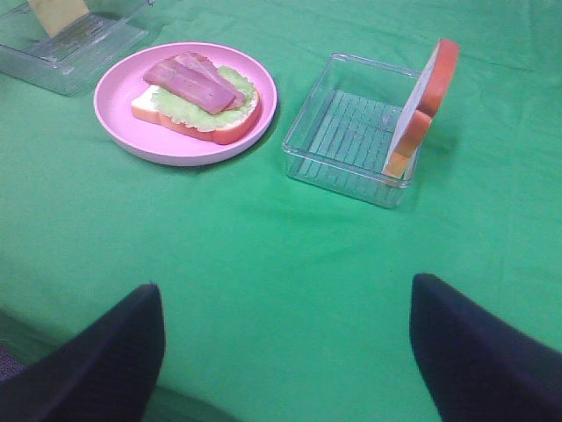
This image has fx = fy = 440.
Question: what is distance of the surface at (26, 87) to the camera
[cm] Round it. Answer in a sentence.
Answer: The estimated depth of the surface at (26, 87) from the camera is 54 cm.

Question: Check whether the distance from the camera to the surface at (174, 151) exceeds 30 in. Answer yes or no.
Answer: No

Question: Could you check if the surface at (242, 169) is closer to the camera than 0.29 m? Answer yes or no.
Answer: No

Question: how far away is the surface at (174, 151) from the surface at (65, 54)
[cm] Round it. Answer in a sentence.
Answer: As the crow flies, the surface at (65, 54) to the surface at (174, 151) is 24 cm.

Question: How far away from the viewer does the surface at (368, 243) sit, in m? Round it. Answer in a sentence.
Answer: In camera coordinates, the surface at (368, 243) has a depth of 0.42 m.

